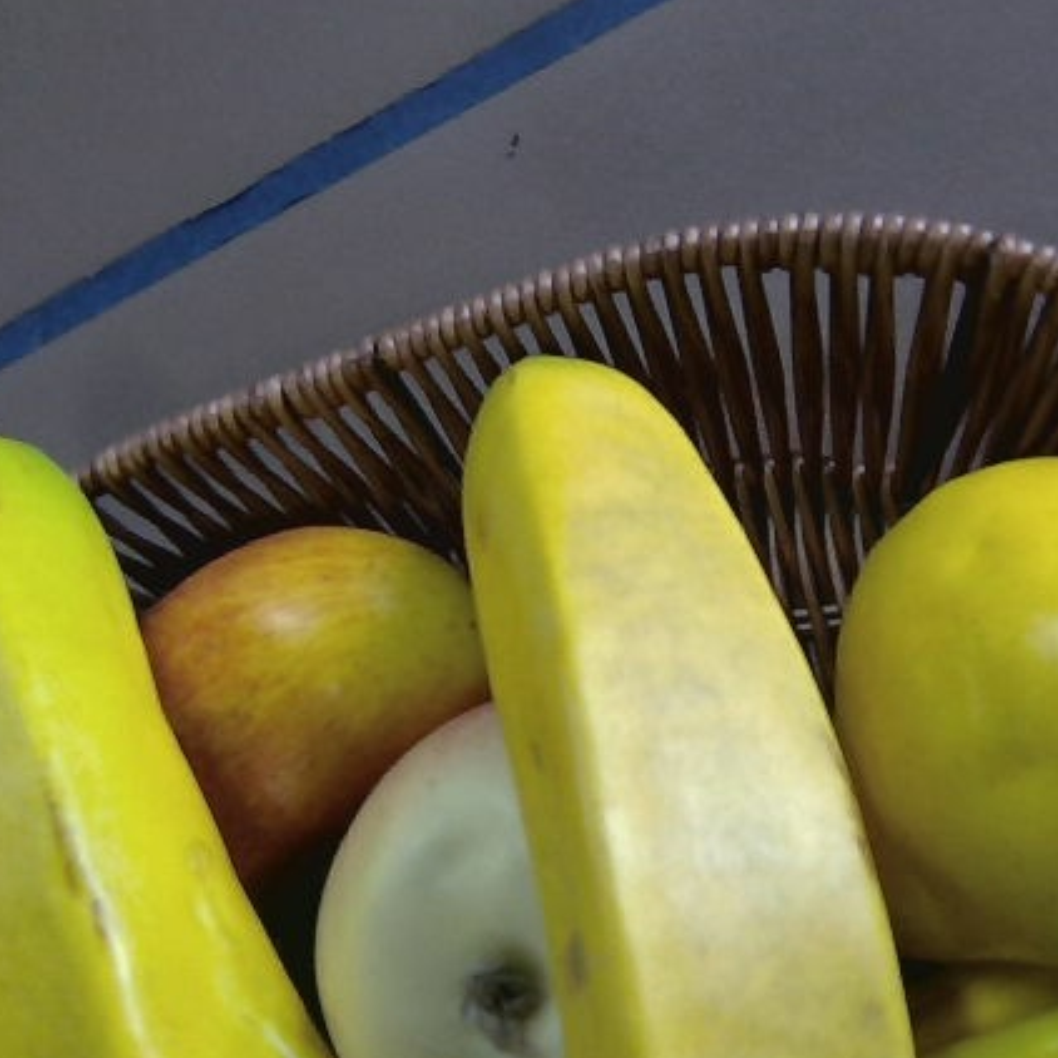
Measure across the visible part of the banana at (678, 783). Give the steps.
Actual size ≈ 4.0 cm
Endpoints: (524, 812), (837, 755)
Size in the image = √((837 - 524)² + (812 - 755)²) = 318 px
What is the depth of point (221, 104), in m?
0.272
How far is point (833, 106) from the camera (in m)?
0.233
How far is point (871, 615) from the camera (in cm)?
16.6
